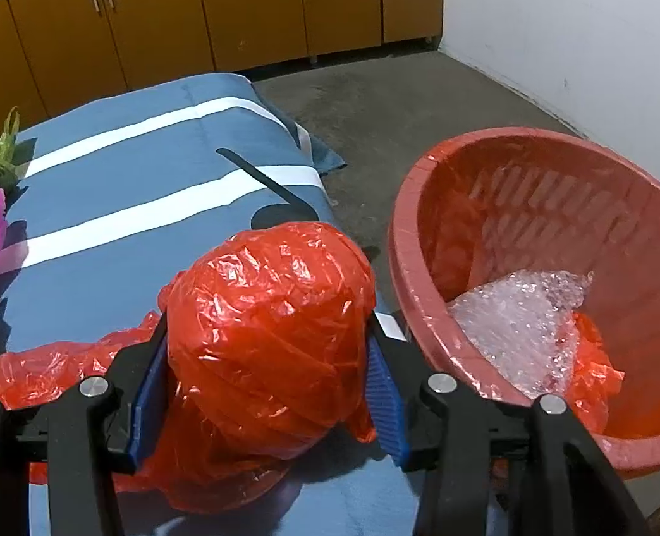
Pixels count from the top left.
what's the gap in depth from the red plastic bag ball seen at (270, 332) to the spot at pixel (162, 124)
The spot at pixel (162, 124) is farther from the camera than the red plastic bag ball seen at (270, 332) by 222 millimetres.
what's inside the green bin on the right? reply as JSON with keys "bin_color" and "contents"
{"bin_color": "red or pinkish, not green", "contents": "crumpled clear plastic and some red-orange plastic"}
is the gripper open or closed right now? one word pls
Open
How far does the red basket seen at (415, 205) sit from the red plastic bag ball seen at (270, 332)?
The actual distance between the red plastic bag ball seen at (270, 332) and the red basket seen at (415, 205) is close to 162 millimetres.
what depth is the spot at pixel (31, 394) at
The distance from the camera to the spot at pixel (31, 394) is 89 millimetres.
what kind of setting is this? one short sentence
It's an indoor room with a grey floor, a white wall and brown cabinets at the back.
